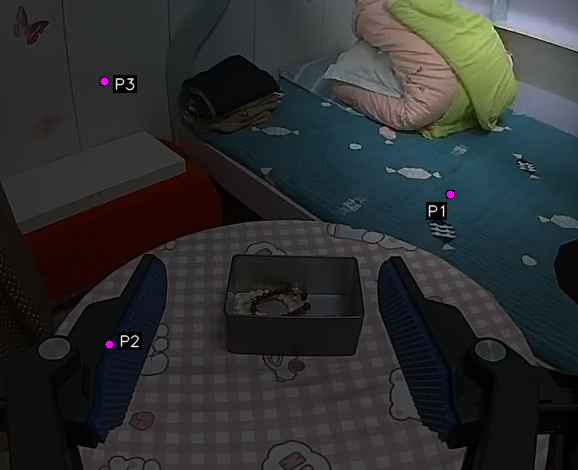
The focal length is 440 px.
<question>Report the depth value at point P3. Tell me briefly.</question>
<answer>It's about 1.377 meters away.</answer>
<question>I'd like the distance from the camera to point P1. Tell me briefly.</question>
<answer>1.230 meters.</answer>
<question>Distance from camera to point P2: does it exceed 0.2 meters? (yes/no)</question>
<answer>no</answer>
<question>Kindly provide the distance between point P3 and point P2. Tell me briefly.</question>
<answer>They're about 1.532 meters apart.</answer>
